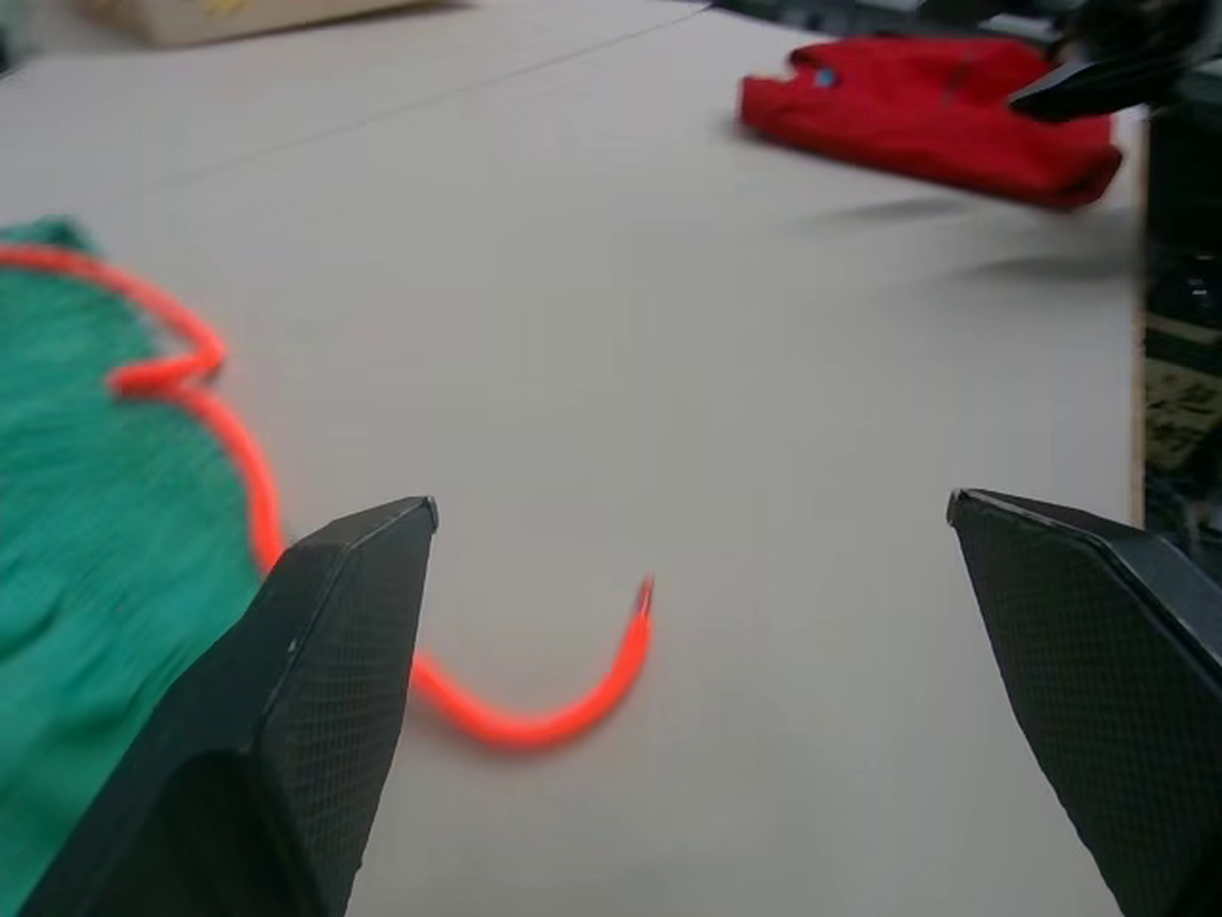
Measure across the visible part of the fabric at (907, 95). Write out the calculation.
True size ≈ 17.6 cm
Edge pixels: (793, 69), (1109, 142)
Size in the image = √((1109 − 793)² + (142 − 69)²) = 324 px
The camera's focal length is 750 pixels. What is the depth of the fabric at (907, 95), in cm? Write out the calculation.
Distance = focal length × true size ÷ size in the image = 750 × 17.6 ÷ 324 = 40.7 cm
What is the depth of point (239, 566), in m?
0.153
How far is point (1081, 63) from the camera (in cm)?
33.0
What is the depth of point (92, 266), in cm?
23.5
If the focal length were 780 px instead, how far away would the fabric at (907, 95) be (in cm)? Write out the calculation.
Distance = focal length × true size ÷ size in the image = 780 × 17.6 ÷ 324 = 42.4 cm
